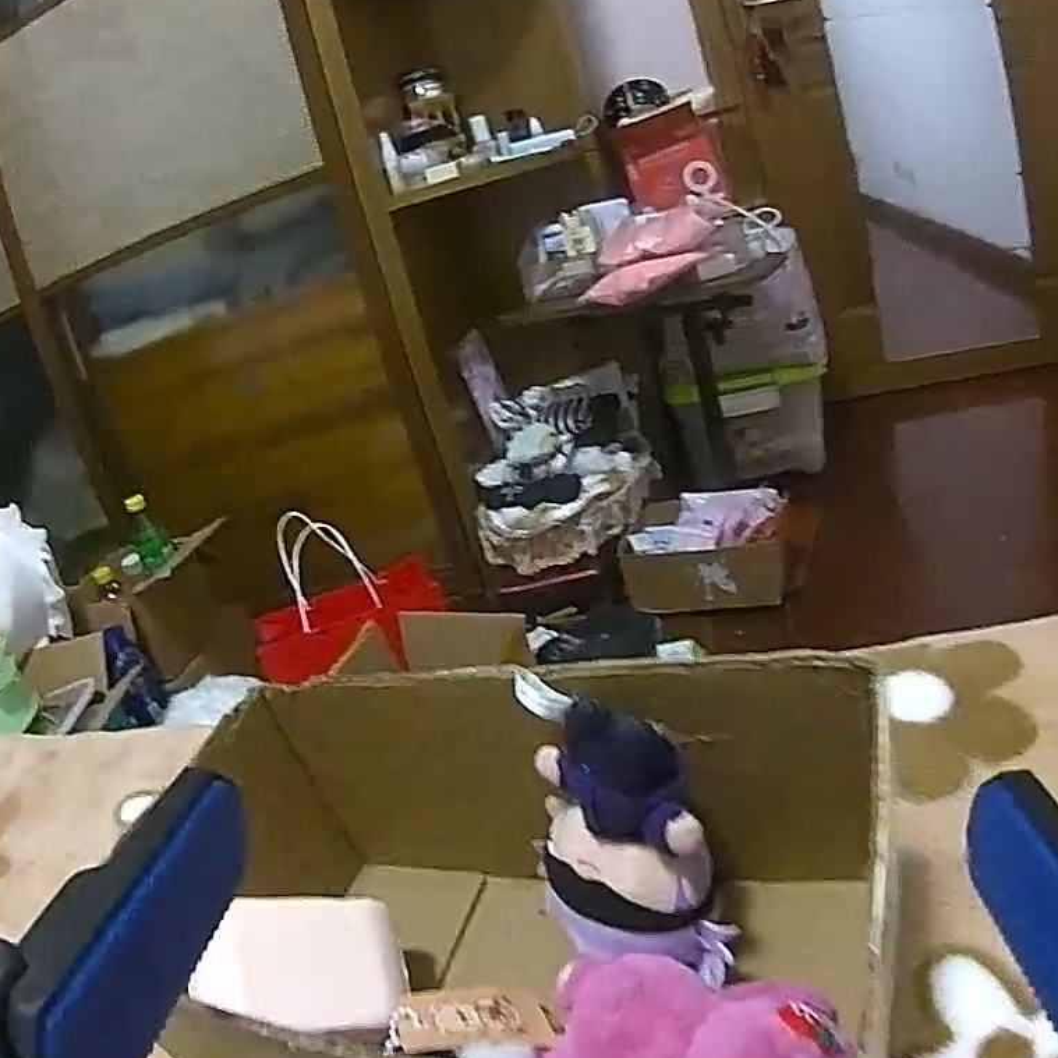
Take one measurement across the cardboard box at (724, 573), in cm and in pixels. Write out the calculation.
Physical size ≈ 24.2 cm
Endpoints: (622, 576), (787, 572)
Apparent size = √((787 − 622)² + (576 − 572)²) = 165 px
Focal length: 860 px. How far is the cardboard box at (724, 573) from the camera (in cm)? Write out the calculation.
Distance from the camera = focal length × physical size ÷ apparent size = 860 × 24.2 ÷ 165 = 126.1 cm
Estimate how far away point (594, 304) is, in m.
1.141
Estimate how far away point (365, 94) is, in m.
1.172
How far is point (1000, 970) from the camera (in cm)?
24.3
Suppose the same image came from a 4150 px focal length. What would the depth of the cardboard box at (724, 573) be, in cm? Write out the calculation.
Distance from the camera = focal length × physical size ÷ apparent size = 4150 × 24.2 ÷ 165 = 608.7 cm
